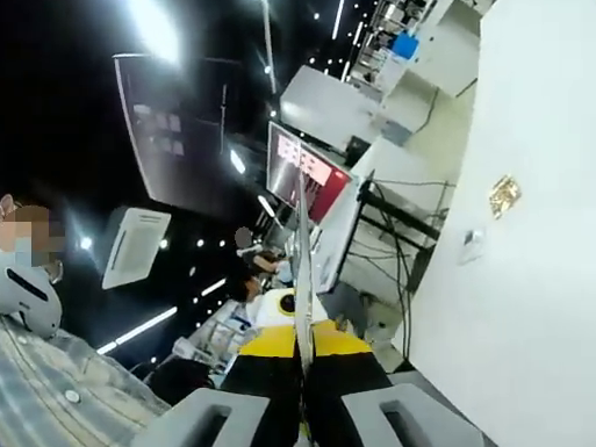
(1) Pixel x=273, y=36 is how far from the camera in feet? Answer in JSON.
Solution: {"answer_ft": 10.1}
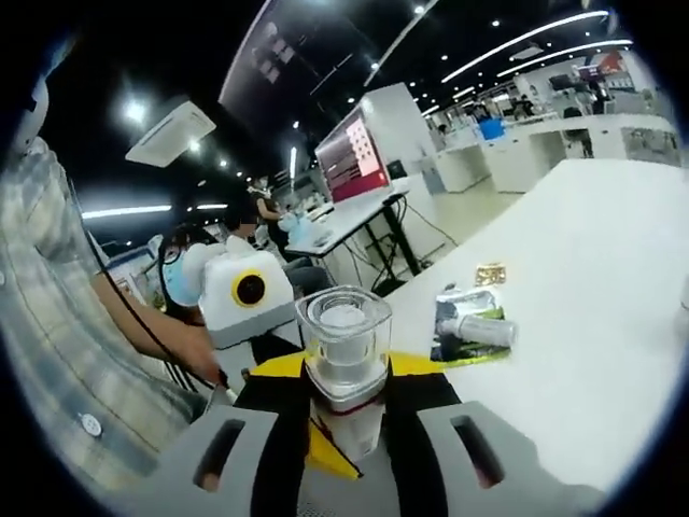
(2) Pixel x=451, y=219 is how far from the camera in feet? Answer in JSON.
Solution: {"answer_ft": 8.5}
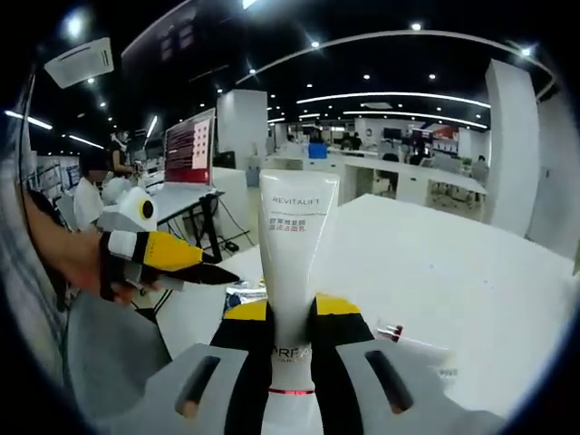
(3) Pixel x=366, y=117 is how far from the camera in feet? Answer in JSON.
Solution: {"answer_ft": 16.3}
